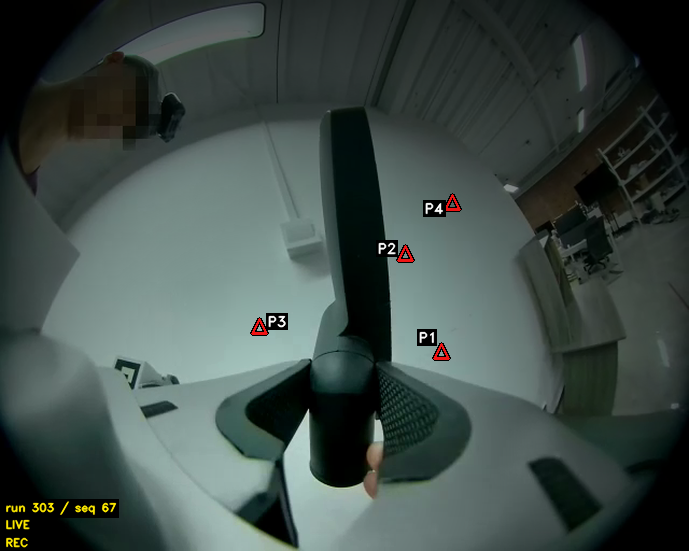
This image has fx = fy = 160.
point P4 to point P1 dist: 658 mm
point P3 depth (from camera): 329 mm
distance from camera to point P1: 396 mm
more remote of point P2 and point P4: point P4
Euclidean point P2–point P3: 447 mm
